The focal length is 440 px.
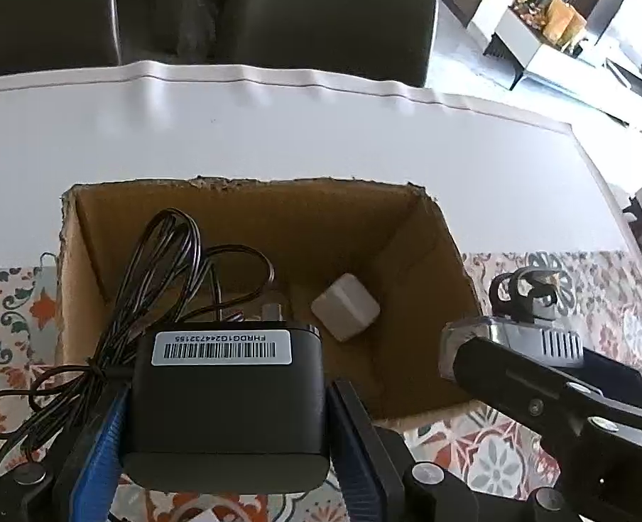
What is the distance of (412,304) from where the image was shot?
31.9 cm

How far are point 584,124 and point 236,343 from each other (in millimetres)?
3202

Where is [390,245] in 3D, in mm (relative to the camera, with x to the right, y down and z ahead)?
(55, -12, 339)

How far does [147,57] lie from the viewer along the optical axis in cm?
150.2

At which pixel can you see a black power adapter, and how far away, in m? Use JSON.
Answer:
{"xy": [229, 402], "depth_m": 0.100}

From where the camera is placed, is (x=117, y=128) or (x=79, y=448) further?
(x=117, y=128)

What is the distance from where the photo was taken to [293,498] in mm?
306

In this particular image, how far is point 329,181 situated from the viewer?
0.871ft

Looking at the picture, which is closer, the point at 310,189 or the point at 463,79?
the point at 310,189

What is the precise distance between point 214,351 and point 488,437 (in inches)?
14.66

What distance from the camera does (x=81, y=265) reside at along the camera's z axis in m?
0.228

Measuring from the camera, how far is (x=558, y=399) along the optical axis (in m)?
0.102

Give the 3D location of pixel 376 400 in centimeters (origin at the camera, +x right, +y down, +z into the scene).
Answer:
(4.9, 11.5, 35.3)

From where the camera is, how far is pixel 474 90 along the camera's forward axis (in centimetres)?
222.7

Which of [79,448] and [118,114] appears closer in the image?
[79,448]

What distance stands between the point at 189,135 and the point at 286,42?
1.109 ft

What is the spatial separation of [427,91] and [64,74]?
20.52 inches

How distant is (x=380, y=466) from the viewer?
0.083 m
